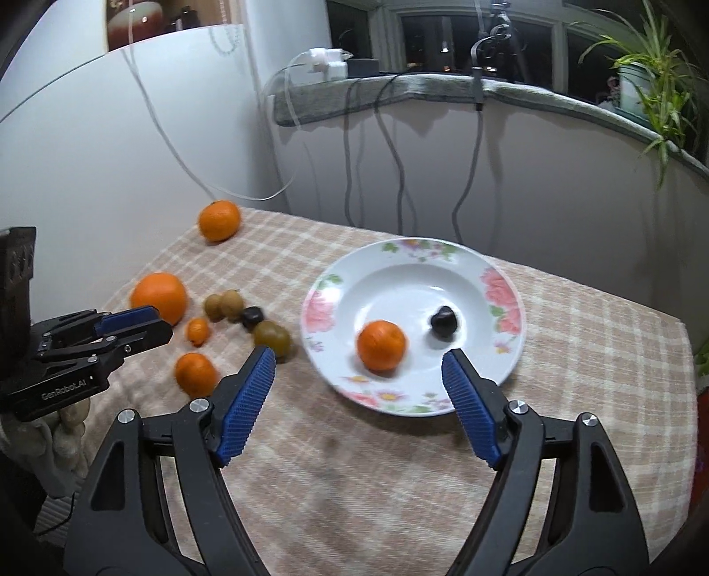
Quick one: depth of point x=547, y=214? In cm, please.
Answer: 36.1 cm.
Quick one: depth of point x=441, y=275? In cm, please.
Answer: 25.2 cm.
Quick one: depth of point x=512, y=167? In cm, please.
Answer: 35.1 cm.
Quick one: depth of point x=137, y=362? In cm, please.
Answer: 22.4 cm.
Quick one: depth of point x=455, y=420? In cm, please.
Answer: 16.5 cm.
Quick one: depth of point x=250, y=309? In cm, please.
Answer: 24.8 cm.
